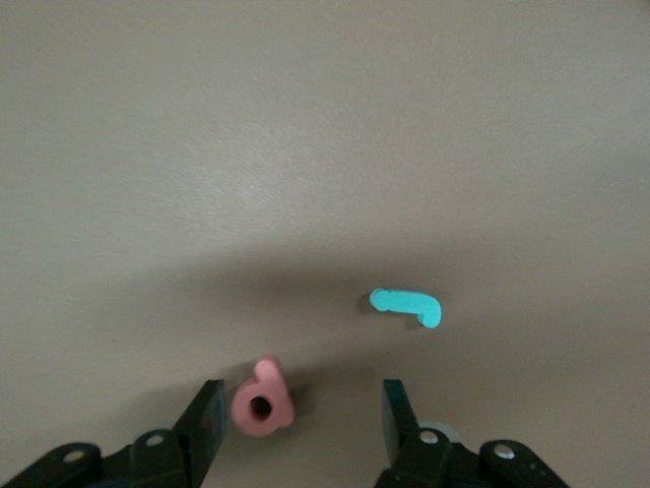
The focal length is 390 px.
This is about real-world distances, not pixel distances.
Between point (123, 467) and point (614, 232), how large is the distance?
23.2 cm

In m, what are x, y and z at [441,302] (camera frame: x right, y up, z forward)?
(0.054, -0.026, 0.189)

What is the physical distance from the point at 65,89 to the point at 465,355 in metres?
0.22

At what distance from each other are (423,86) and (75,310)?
0.611 ft

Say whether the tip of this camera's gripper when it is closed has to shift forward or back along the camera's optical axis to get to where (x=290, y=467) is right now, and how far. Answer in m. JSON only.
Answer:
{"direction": "forward", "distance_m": 0.020}

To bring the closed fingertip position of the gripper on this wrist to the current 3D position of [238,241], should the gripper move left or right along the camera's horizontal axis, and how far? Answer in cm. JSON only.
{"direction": "left", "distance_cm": 3.0}

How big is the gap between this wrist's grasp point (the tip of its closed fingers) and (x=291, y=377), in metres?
0.02

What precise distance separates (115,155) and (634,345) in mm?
269

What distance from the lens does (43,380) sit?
0.17 metres

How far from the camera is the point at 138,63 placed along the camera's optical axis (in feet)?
0.55

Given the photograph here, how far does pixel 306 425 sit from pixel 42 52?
0.656 feet

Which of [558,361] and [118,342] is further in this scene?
[558,361]

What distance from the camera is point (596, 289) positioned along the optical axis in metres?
0.20

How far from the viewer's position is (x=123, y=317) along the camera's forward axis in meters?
0.17

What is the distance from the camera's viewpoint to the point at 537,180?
192 mm

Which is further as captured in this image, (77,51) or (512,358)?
(512,358)

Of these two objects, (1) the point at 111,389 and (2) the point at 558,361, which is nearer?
(1) the point at 111,389

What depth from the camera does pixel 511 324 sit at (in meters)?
0.19

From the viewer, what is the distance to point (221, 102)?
173 mm

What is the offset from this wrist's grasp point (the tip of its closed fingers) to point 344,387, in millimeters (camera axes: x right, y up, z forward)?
(18, -4, 22)

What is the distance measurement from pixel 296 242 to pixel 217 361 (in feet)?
0.21

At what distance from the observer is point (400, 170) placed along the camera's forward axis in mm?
184

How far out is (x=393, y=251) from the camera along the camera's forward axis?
18.6cm

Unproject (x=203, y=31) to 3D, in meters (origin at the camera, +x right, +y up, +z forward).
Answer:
(-0.055, 0.095, 0.171)

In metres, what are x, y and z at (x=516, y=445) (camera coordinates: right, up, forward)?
(0.050, -0.053, 0.104)
